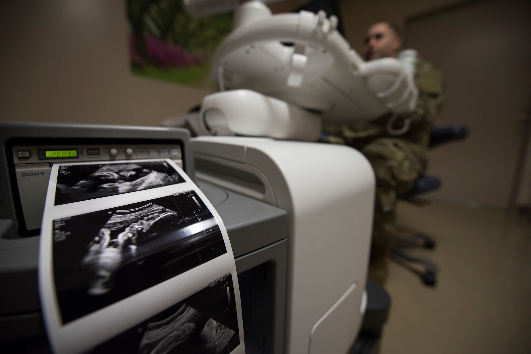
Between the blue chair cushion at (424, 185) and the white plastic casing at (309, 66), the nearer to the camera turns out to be the white plastic casing.
